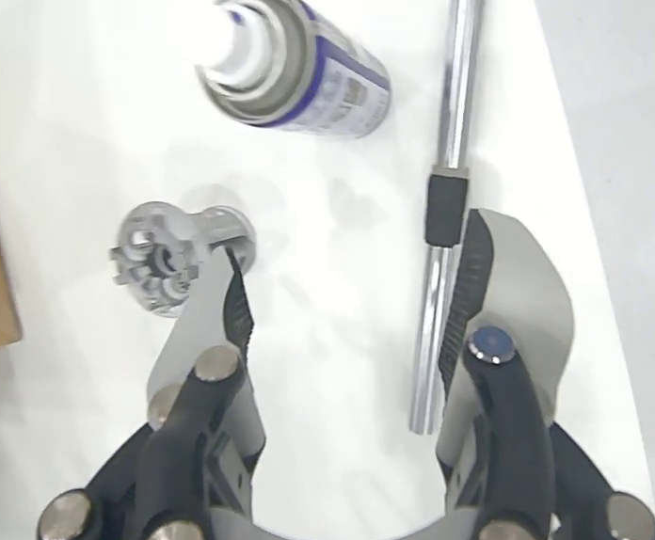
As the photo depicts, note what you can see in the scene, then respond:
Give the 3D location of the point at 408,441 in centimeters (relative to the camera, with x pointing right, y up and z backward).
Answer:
(4.4, -9.7, -25.8)

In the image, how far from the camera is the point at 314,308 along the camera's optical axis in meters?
0.261

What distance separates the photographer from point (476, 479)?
2.66 inches

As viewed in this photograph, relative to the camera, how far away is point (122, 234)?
0.230 m

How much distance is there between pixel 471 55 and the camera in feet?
0.603

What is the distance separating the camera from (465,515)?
0.063 m

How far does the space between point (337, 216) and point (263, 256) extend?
53 millimetres

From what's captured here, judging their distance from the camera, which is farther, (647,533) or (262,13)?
(262,13)

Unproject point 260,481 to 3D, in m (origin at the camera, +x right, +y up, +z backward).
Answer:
(-0.044, -0.138, -0.311)

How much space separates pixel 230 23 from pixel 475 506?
0.399 ft

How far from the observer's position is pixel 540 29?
0.590 feet

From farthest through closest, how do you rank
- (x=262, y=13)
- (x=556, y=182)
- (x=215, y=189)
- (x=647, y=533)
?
1. (x=215, y=189)
2. (x=556, y=182)
3. (x=262, y=13)
4. (x=647, y=533)

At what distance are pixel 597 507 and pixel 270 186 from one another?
0.215 m

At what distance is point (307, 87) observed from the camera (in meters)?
0.138

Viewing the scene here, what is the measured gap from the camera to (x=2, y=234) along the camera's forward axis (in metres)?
0.348

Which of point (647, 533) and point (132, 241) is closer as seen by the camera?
point (647, 533)

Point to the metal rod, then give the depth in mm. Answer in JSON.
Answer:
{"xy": [451, 144], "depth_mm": 198}

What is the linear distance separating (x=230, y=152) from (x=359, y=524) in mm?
233
